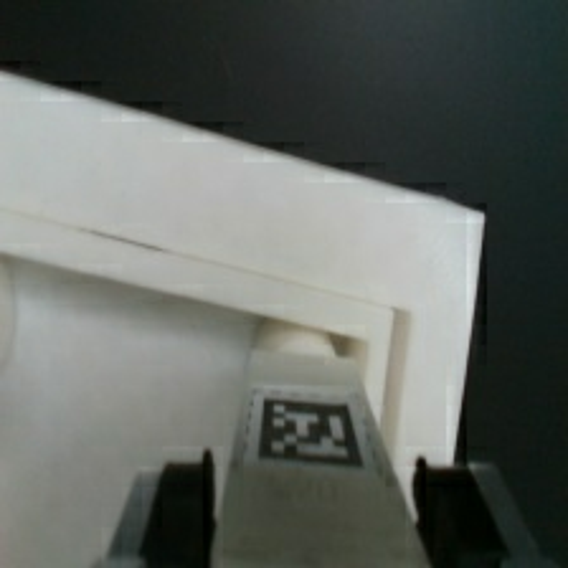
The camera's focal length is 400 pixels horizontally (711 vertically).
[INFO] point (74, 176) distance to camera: 109 mm.
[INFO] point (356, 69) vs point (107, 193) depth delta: 30 mm.
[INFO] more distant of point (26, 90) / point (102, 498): Point (102, 498).
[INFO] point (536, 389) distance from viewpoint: 161 mm.
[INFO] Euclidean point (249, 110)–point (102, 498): 96 mm.
